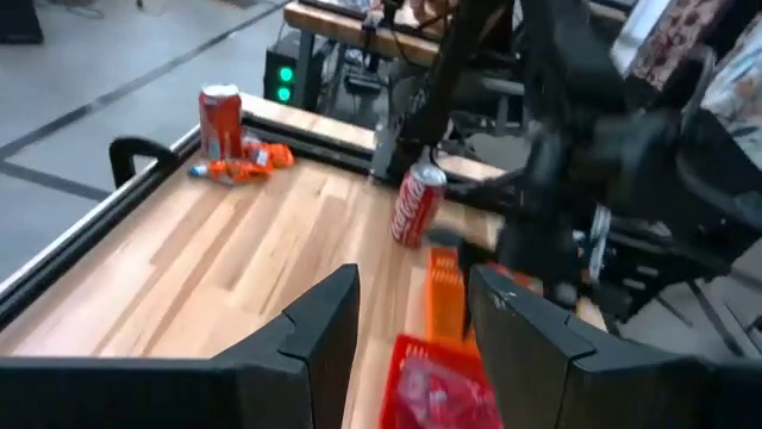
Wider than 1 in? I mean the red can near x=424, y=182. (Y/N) Y
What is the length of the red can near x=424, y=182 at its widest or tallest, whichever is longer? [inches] approx. 5.3 in
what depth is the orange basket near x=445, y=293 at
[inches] approx. 22.3 in
